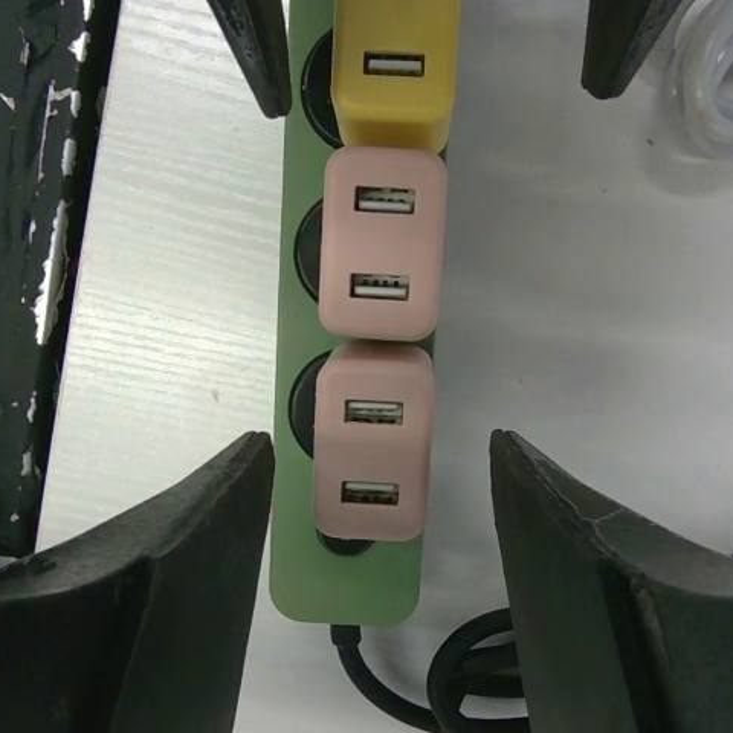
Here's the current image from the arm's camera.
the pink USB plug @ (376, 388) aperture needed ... 0.025 m
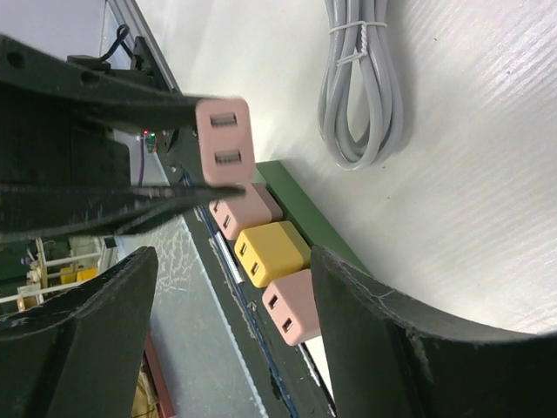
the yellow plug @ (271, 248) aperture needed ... 0.049 m
